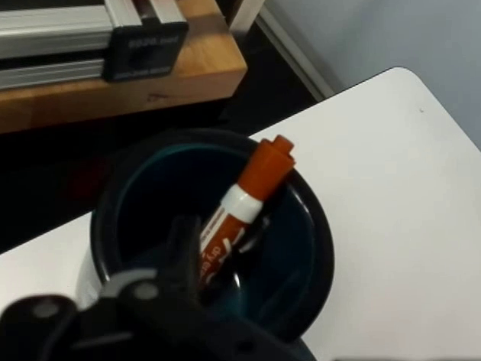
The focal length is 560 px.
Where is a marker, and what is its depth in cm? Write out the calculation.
Location: (266, 169)
Endpoints: (222, 199), (254, 220)
Size in pixels = √((254 − 222)² + (220 − 199)²) = 38 px
Physical size ≈ 1.6 cm
Depth = focal length × physical size / size in pixels = 560 × 1.6 / 38 = 23.6 cm
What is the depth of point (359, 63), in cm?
140.3
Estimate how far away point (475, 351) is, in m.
0.36
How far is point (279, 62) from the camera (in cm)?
156.1
